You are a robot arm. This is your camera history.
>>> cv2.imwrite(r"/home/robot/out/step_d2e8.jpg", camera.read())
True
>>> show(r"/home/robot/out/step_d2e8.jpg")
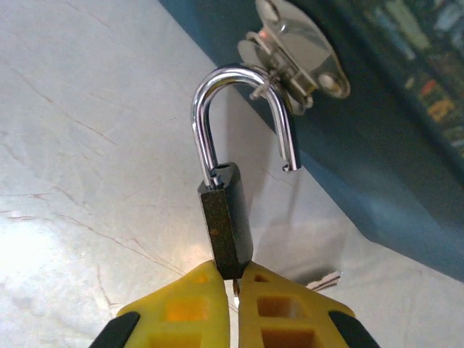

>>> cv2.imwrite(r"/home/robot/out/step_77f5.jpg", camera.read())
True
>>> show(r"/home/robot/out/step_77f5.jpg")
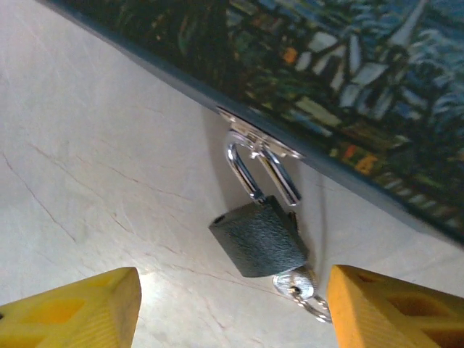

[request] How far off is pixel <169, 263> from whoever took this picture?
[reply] 14 centimetres from the camera.
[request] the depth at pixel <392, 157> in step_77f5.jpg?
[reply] It's roughly 5 centimetres from the lens.
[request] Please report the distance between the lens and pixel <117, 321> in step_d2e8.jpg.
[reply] Around 6 centimetres.
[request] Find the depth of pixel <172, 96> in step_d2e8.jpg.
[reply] The depth is 11 centimetres.
